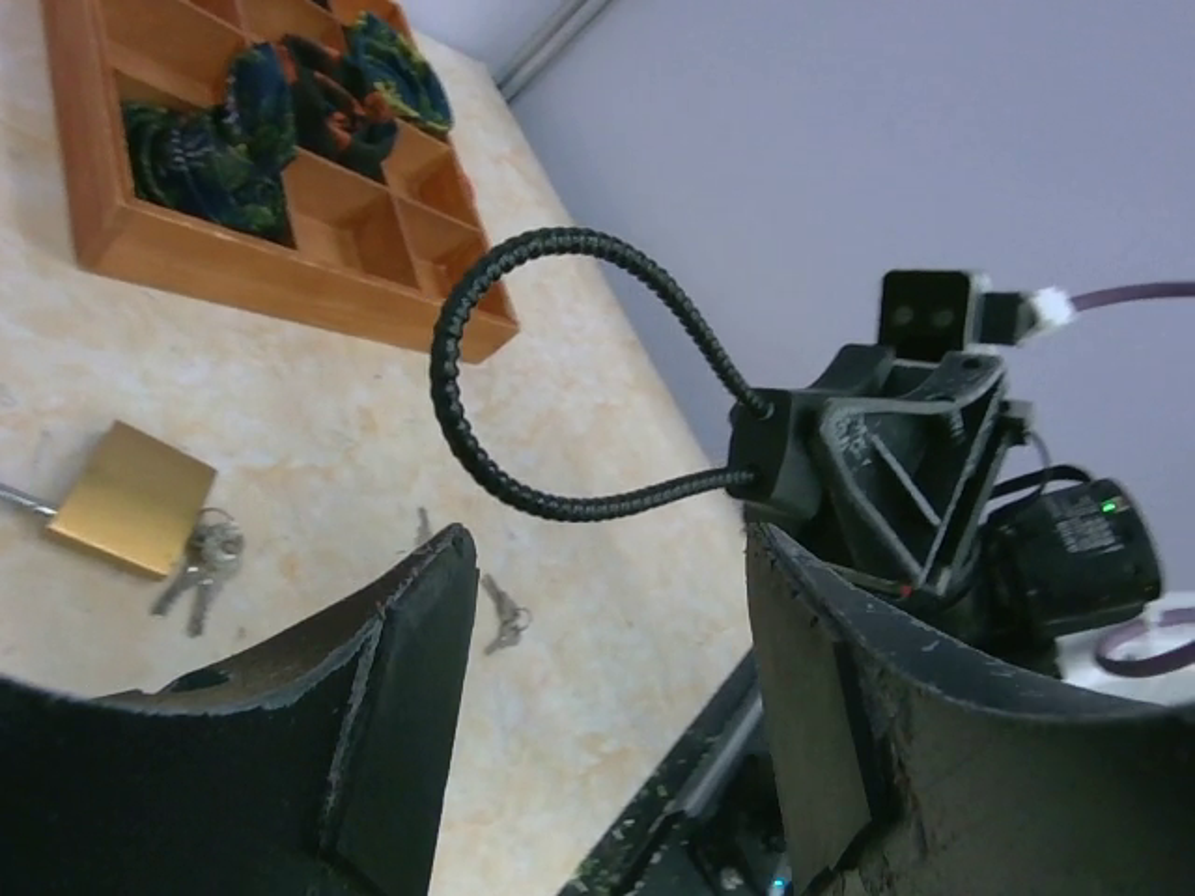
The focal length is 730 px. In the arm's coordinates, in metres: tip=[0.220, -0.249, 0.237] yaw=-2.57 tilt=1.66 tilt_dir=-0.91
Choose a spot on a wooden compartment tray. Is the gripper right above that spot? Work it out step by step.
Wooden compartment tray: pixel (350, 243)
Going straight down, the gripper lands at: (159, 826)
Error right in the image ≈ -0.044 m (measured parallel to the ground, though from here the point appears right of the landing spot)
Error up in the image ≈ 0.357 m
Image right, in the arm's axes = (cos(yaw), sin(yaw)) = (cos(-2.57), sin(-2.57)) = (-0.841, -0.541)
Image up, in the arm's axes = (-sin(yaw), cos(yaw)) = (0.541, -0.841)
Move = error right · image right + error up · image up = -0.044 · (-0.841, -0.541) + 0.357 · (0.541, -0.841) = (0.230, -0.276) m
New position = tip + move = (0.220, -0.249) + (0.230, -0.276) = (0.450, -0.525) m
Length of the move = √(0.230² + (-0.276)²) = 0.359 m
Lined up (within 0.02 m)? 0.359 ≥ 0.02, so no
